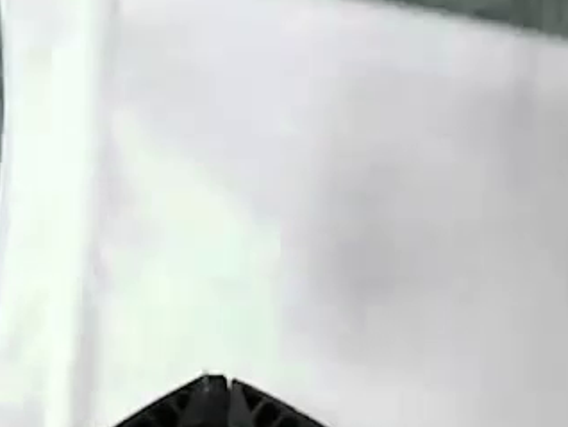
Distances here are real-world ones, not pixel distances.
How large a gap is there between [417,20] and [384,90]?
0.01 meters

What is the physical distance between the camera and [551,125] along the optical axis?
0.18 meters

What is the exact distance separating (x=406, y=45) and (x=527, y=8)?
2.5 cm

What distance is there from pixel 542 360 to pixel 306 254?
0.06 metres

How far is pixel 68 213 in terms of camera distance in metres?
0.17

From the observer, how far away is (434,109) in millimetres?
175

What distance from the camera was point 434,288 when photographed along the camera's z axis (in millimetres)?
181

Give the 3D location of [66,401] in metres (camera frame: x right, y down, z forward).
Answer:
(-0.047, 0.041, 0.173)

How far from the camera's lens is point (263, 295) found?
178 millimetres

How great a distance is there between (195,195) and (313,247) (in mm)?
28

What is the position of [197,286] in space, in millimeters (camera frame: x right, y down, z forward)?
(-19, 16, 174)

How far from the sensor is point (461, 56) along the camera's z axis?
6.81 inches

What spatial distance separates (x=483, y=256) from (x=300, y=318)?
0.04 meters

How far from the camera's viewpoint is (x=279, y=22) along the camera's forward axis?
0.17m

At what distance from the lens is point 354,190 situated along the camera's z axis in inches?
6.96

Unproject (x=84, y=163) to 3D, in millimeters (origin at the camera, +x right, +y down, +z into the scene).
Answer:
(-41, -10, 167)

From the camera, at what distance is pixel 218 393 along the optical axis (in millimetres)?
122

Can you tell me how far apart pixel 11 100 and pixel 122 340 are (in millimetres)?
55
